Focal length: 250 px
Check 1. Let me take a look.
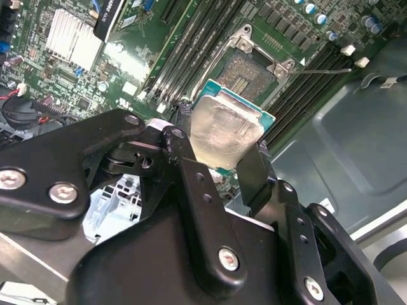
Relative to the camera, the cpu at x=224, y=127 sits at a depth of 5.7 inches.
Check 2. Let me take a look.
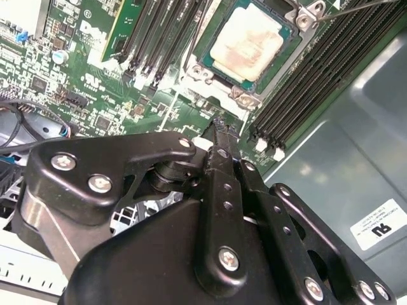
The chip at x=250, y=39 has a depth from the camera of 7.1 inches.
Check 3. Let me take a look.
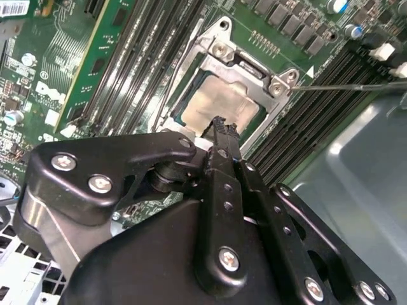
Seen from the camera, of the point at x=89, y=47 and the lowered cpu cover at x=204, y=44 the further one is the lowered cpu cover at x=204, y=44.
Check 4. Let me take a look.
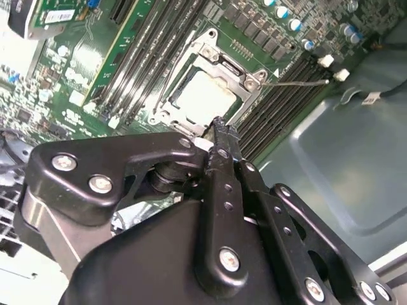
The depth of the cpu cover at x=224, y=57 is 8.3 inches.
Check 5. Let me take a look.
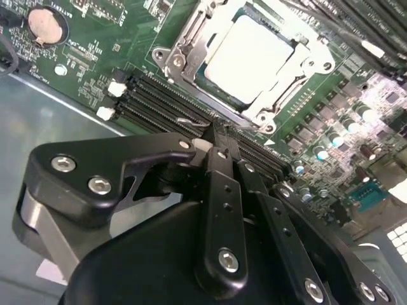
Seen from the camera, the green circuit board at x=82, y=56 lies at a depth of 6.6 inches.
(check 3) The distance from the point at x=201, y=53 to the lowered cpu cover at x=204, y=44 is 0.2 inches.
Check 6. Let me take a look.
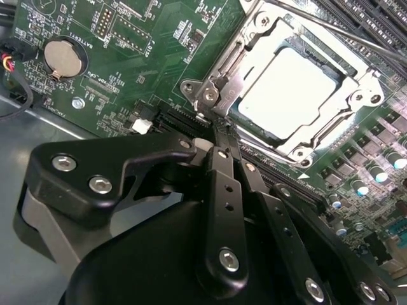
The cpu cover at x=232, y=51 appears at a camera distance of 5.2 inches.
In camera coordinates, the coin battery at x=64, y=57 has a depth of 5.3 inches.
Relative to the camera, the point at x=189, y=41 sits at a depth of 5.3 inches.
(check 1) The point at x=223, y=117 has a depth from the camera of 5.5 inches.
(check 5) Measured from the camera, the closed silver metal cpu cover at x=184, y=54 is 6.2 inches away.
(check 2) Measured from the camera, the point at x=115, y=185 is 2.8 inches away.
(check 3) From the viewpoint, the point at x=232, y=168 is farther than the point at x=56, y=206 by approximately 2.0 inches.
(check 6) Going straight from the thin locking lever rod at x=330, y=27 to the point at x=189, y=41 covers 2.9 inches.
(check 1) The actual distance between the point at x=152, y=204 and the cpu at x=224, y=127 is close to 2.6 inches.
